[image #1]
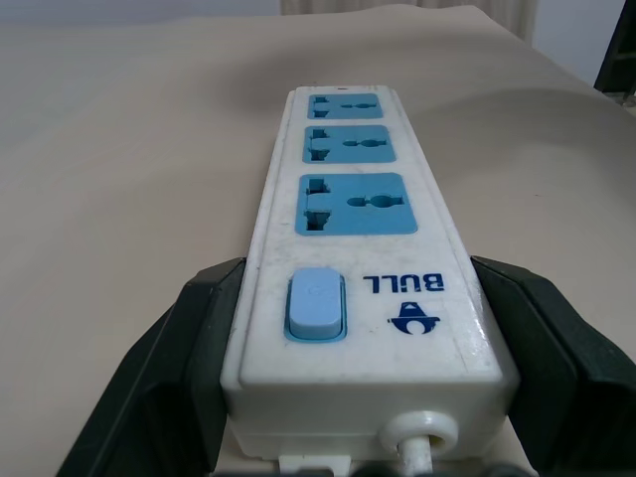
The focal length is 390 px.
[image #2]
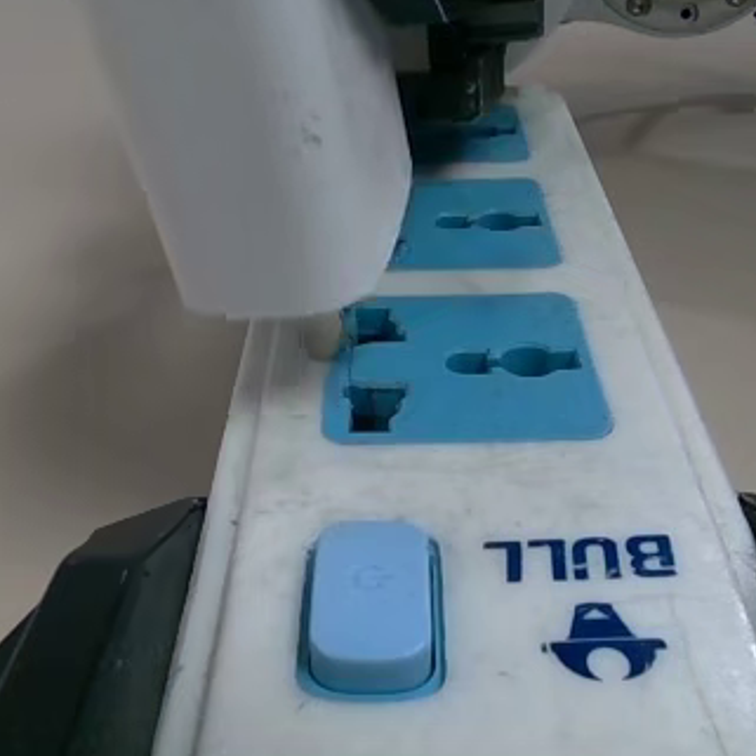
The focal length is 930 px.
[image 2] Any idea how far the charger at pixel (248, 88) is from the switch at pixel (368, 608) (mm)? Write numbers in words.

Forty-seven millimetres

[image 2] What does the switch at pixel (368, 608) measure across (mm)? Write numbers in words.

Twelve millimetres

